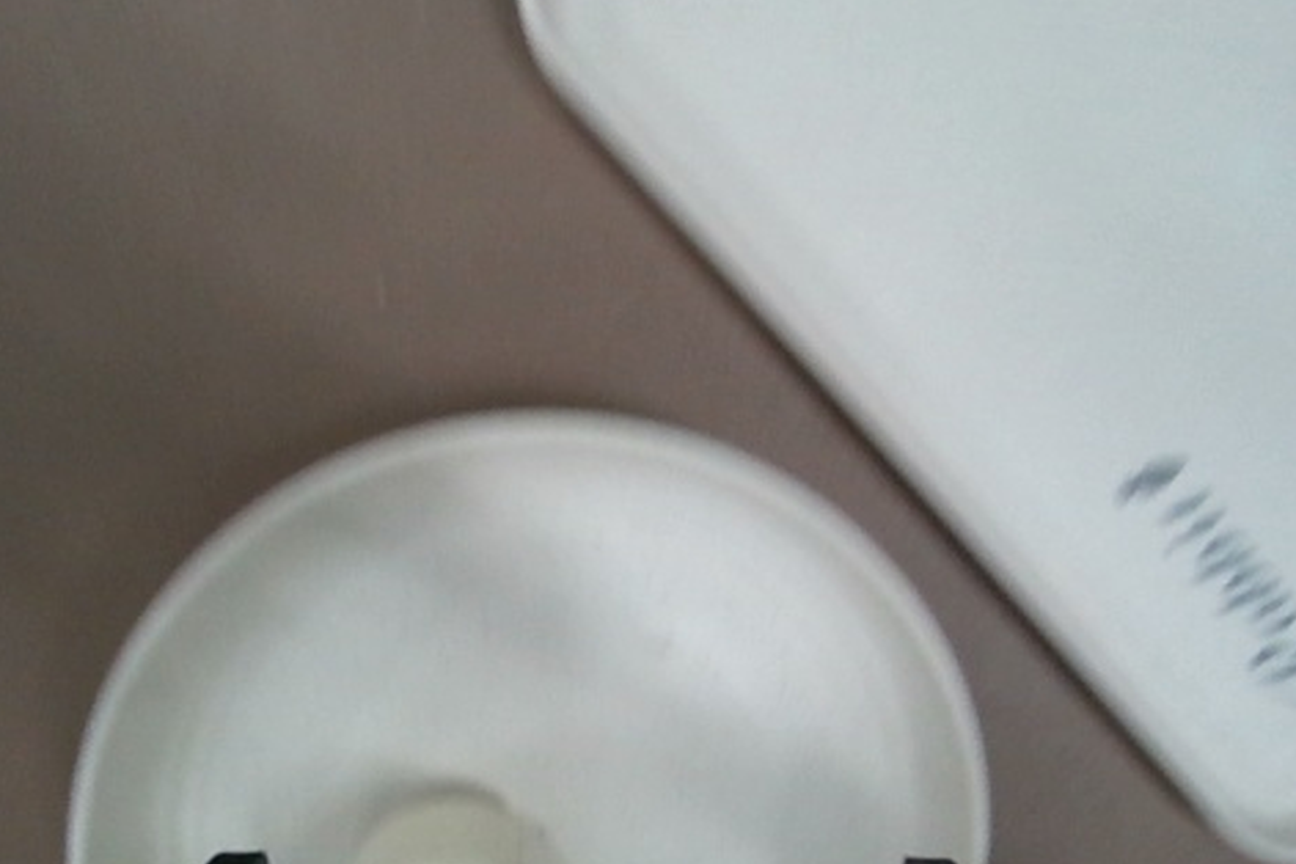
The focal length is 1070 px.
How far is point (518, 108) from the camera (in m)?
0.221
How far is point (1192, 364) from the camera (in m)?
0.247
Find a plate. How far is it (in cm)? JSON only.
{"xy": [598, 623], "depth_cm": 24.0}
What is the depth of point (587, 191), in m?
0.225
